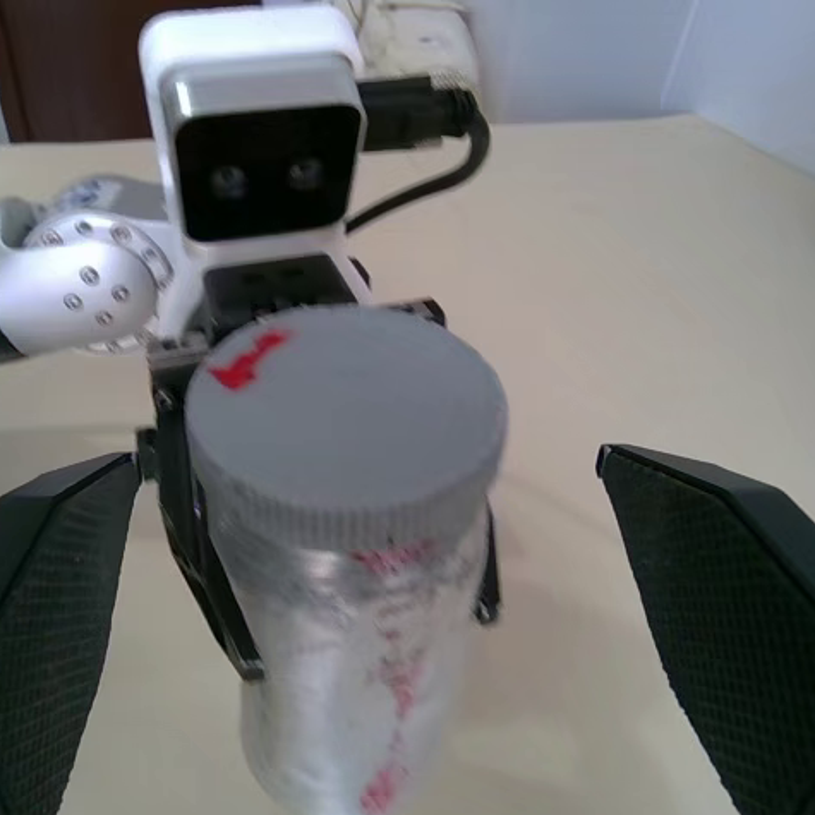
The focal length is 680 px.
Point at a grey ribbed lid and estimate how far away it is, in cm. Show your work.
Pixel: (349, 424)
Edges: (187, 428), (505, 428)
Span in the image = 505 - 187 = 318 px
Real span: about 4.6 cm
Depth = focal length * real span / span in the image = 680 * 4.6 / 318 = 9.8 cm
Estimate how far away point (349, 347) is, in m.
0.11
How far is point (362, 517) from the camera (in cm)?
8.7
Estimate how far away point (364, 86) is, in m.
0.16
